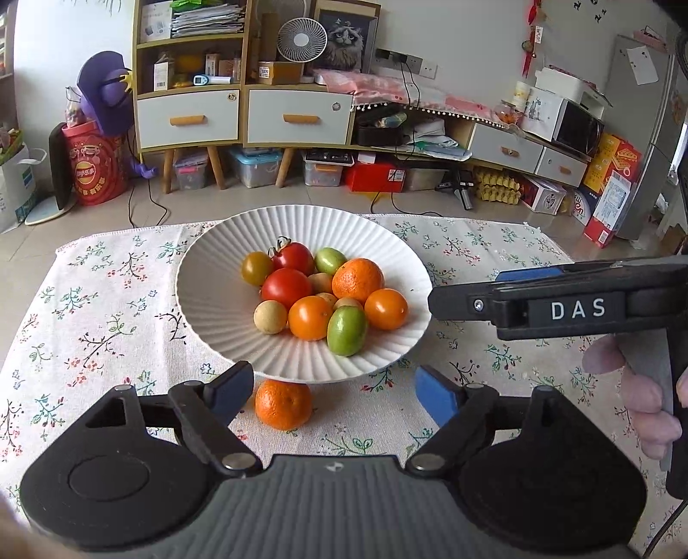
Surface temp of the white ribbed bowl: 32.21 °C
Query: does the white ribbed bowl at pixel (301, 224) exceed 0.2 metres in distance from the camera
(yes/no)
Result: Yes
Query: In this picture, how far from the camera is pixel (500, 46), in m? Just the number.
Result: 1.063
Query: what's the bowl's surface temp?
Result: The bowl's surface temperature is 32.21 °C.
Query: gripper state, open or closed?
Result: Open, jaws apart
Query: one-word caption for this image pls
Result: Produce
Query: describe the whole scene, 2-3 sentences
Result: A white ribbed bowl of small tomatoes, orange citrus and little tan round fruits sits on a floral tablecloth, with one more orange fruit on the cloth in front of it. A black gripper is in the foreground, and a hand holds a black device marked DAS at the right. Behind the table is a cluttered room with low cabinets, a small fan, a microwave and a fridge.
